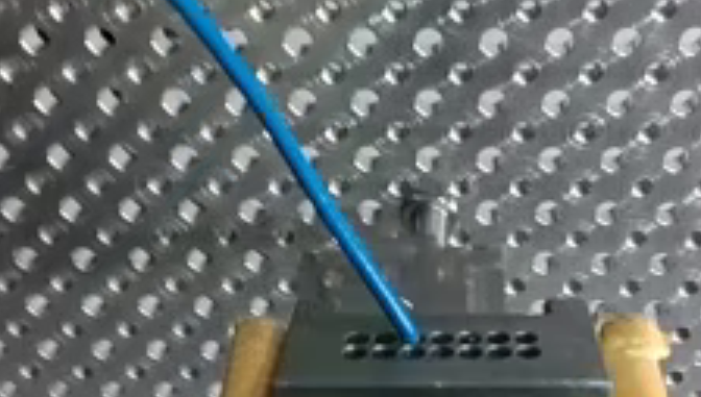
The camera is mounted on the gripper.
(1) What distance is the point at (x=671, y=367) from the camera at? Use centimeters. Round it. Number only.
Solution: 34
(2) What distance is the point at (x=45, y=32) from the camera at? Use centimeters. Round it. Number only.
Solution: 30
(3) What distance is the point at (x=92, y=320) from the camera at? Use centimeters. Round it. Number only.
Solution: 35
(4) What distance is the point at (x=408, y=14) from the camera at? Use centimeters. Round it. Number only.
Solution: 28
(5) What distance is the point at (x=408, y=142) from the camera at? Use centimeters. Round it. Number only.
Solution: 30
(6) What distance is the point at (x=599, y=251) from the camera at? Use centimeters. Round it. Number only.
Solution: 31
